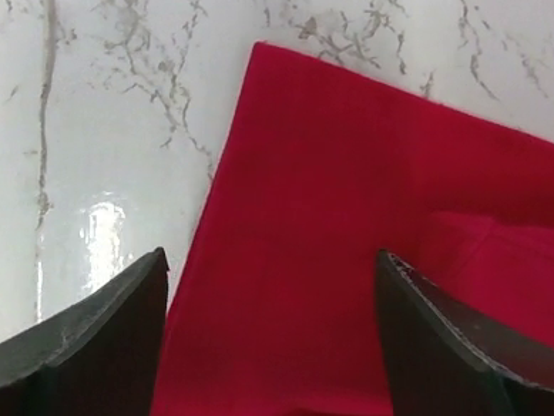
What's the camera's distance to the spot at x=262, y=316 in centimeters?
16.8
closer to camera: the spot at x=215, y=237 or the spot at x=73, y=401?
spot at x=73, y=401
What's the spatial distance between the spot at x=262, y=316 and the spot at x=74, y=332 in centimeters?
8.1
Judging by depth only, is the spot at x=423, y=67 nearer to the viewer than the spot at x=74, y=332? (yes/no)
no
